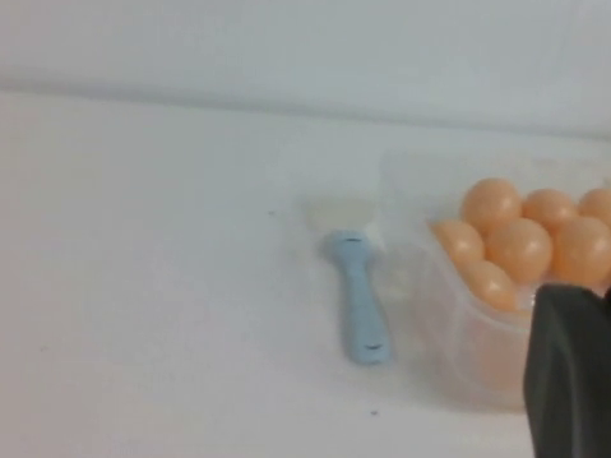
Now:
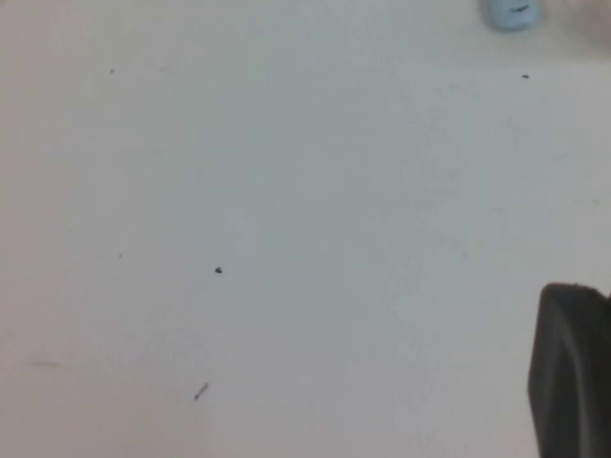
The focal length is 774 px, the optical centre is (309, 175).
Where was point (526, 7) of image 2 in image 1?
[379, 345]
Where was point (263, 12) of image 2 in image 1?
[148, 307]
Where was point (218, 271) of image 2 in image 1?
out of view
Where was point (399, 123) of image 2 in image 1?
[259, 445]
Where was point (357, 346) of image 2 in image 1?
out of view
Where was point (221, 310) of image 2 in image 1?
out of view
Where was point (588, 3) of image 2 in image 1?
[430, 350]
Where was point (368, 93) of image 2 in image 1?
[234, 409]
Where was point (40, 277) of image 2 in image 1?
out of view
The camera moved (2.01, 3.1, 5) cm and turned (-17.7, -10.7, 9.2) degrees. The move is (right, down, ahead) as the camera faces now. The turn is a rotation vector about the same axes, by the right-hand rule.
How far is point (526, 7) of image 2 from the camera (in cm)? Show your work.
In image 1: (379, 345)
Lens distortion: small
Without the rotation = (379, 345) rotated by (17.7, 10.7, -9.2) degrees = (535, 80)
Parallax in y = 80 − 7 = 73 px
Pixels from centre = 80 − 175 = -95 px
Depth = (focal length × move down − pixels from centre × move ahead) ÷ parallax = (774 × 3.1 − (-95) × 5) ÷ 73 = (2399.4 − (-475)) ÷ 73 = 2874.4 ÷ 73 = 39.4 cm
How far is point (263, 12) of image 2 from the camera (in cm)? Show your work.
In image 1: (148, 307)
Lens distortion: small
Without the rotation = (148, 307) rotated by (17.7, 10.7, -9.2) degrees = (299, 78)
Parallax in y = 78 − 12 = 66 px
Pixels from centre = 78 − 175 = -97 px
Depth = (focal length × move down − pixels from centre × move ahead) ÷ parallax = (774 × 3.1 − (-97) × 5) ÷ 66 = (2399.4 − (-485)) ÷ 66 = 2884.4 ÷ 66 = 43.7 cm
